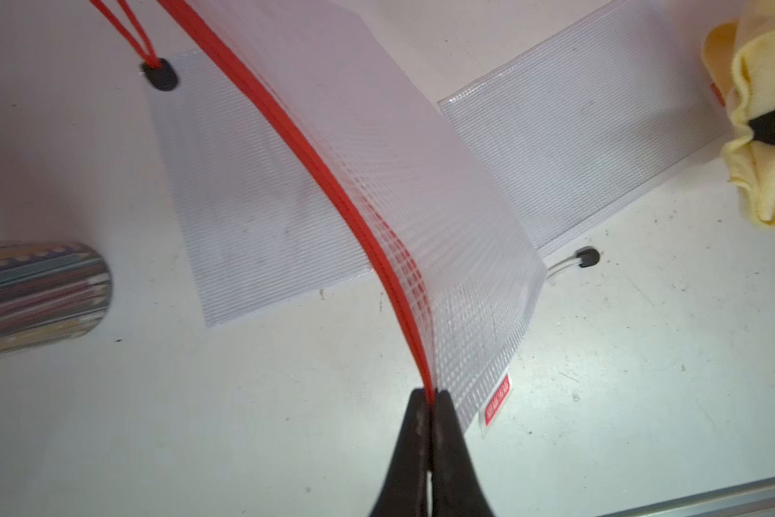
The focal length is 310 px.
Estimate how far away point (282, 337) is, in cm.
28.9
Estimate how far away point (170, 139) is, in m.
0.297
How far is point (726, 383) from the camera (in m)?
0.294
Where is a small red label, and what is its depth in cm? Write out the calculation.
Pixel: (504, 389)
Endpoints: (484, 420), (509, 381)
Size in pixels = √((509 - 484)² + (420 - 381)²) = 46 px
True size ≈ 4.0 cm
Depth = focal length · true size / size in pixels = 310 · 4.0 / 46 = 27.0 cm
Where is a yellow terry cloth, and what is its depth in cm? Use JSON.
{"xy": [770, 58], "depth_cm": 20.4}
